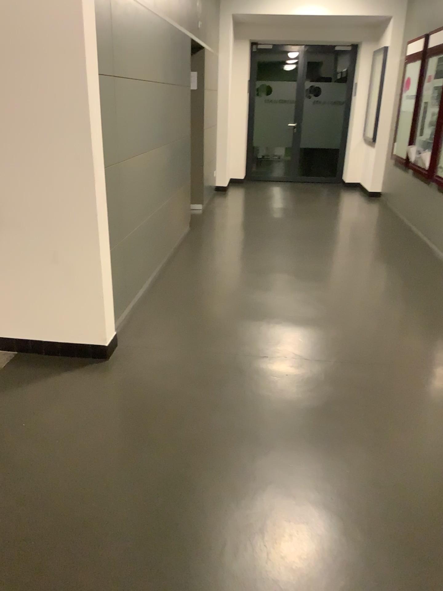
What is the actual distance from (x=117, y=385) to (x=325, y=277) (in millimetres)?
2388

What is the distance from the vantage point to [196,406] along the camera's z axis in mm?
2553

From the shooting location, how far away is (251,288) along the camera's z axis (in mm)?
4152

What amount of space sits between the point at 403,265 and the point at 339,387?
8.13ft

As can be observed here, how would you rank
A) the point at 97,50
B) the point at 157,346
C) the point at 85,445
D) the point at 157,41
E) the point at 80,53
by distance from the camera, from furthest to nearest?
1. the point at 157,41
2. the point at 157,346
3. the point at 97,50
4. the point at 80,53
5. the point at 85,445

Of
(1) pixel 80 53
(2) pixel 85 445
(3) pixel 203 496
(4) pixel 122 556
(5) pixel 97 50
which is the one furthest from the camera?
(5) pixel 97 50

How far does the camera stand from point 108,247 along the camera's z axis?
3035mm

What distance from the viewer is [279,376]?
9.35 feet

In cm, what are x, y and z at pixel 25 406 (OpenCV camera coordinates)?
(-100, 60, 251)

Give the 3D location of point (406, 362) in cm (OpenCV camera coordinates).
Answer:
(114, 45, 303)

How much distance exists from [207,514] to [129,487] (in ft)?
1.16

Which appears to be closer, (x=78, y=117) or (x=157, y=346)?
(x=78, y=117)

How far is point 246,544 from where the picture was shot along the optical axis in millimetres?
1760

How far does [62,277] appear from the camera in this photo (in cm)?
284

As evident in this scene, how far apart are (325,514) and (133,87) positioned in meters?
2.86

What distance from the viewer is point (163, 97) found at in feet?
14.0

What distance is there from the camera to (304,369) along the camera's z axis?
2924 millimetres

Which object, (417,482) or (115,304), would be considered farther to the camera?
(115,304)

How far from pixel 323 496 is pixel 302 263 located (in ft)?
10.0

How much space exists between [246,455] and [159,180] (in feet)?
8.92

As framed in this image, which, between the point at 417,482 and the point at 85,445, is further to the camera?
the point at 85,445

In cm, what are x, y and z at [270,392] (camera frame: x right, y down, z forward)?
(27, 57, 269)

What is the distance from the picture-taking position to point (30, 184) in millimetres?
2658
